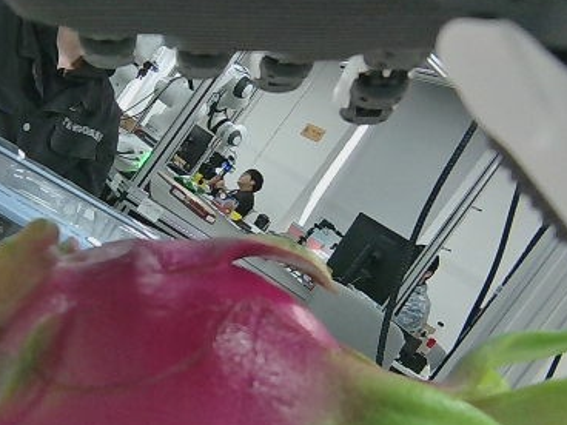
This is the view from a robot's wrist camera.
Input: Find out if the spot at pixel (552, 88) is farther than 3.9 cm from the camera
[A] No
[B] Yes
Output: B
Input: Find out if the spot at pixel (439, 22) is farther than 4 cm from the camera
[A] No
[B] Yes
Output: B
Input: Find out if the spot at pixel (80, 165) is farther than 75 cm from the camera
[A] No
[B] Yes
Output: B
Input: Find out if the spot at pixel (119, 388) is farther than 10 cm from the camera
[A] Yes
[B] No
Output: A
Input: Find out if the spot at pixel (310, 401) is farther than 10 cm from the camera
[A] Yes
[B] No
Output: A
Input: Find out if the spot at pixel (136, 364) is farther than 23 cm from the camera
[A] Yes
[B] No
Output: B
